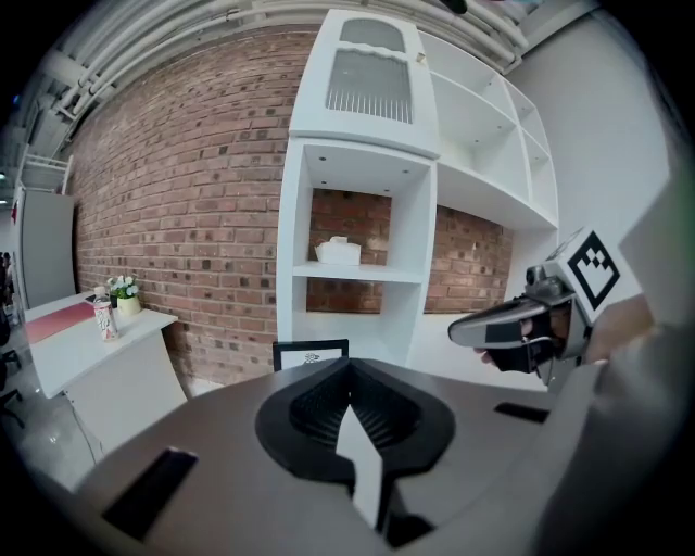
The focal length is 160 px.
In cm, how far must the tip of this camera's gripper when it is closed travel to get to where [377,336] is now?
47.3

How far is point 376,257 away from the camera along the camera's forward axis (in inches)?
24.67

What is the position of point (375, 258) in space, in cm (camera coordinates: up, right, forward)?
(6.9, 10.9, 62.7)

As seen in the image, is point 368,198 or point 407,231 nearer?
point 407,231

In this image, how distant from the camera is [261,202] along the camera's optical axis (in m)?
0.537

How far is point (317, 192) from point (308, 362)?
0.544 metres

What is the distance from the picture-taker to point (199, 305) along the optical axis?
562mm

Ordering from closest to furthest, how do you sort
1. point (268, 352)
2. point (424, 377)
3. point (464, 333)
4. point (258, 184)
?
point (424, 377) → point (464, 333) → point (258, 184) → point (268, 352)

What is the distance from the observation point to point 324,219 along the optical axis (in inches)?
22.70

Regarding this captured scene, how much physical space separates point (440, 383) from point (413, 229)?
0.363m

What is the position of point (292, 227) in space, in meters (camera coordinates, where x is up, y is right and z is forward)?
(0.087, -0.096, 0.274)

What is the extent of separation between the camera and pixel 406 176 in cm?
34.8

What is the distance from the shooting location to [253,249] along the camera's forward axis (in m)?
0.561

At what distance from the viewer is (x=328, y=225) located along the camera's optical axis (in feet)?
1.909

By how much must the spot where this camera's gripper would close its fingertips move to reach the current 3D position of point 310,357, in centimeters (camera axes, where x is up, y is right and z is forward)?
(-11.1, -8.3, 19.9)

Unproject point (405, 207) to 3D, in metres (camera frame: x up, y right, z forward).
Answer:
(0.184, 0.156, 0.405)

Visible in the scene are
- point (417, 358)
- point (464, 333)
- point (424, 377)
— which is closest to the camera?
point (424, 377)

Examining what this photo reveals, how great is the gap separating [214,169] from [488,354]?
0.941 metres

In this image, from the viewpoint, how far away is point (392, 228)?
1.634 ft

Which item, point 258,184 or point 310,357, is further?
point 258,184

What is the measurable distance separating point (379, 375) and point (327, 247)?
0.350 m

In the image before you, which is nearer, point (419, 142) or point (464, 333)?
point (464, 333)

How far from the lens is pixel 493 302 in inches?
30.09

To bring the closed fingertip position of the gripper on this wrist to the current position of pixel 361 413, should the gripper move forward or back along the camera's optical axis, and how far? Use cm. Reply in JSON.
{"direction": "back", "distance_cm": 2.3}

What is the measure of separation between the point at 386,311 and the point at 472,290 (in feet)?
1.858

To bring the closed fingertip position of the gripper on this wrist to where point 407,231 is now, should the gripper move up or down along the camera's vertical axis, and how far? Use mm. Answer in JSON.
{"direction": "up", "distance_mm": 167}

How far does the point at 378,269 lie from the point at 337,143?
26.7cm
